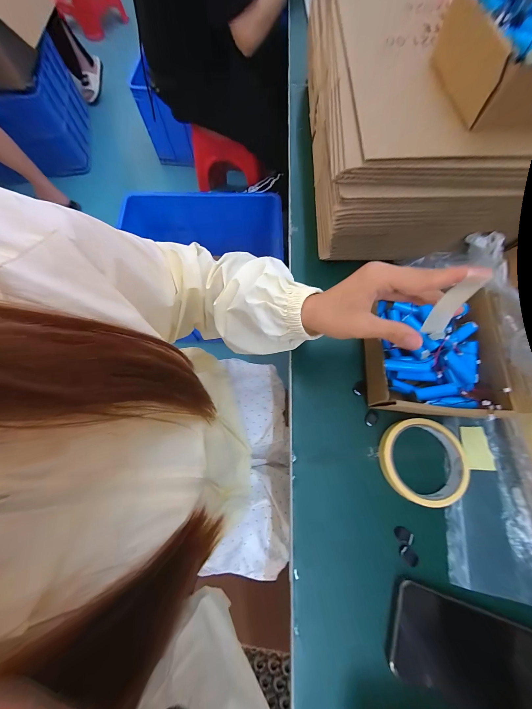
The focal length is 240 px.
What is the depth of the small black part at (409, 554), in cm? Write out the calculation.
Opposite edges: (401, 545), (416, 566)
Physical size ≈ 2.8 cm
Size in the image = √((416 − 401)² + (566 − 545)²) = 26 px
Distance from the camera = focal length × physical size ÷ size in the image = 240 × 2.8 ÷ 26 = 25.8 cm
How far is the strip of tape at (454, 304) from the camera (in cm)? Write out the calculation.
Opposite edges: (487, 272), (432, 339)
Physical size ≈ 7.4 cm
Size in the image = √((487 − 432)² + (339 − 272)²) = 87 px
Distance from the camera = focal length × physical size ÷ size in the image = 240 × 7.4 ÷ 87 = 20.4 cm
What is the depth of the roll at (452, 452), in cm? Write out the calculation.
Opposite edges: (378, 463), (468, 463)
Physical size ≈ 10.5 cm
Size in the image = 468 − 378 = 90 px
Distance from the camera = focal length × physical size ÷ size in the image = 240 × 10.5 ÷ 90 = 28.0 cm
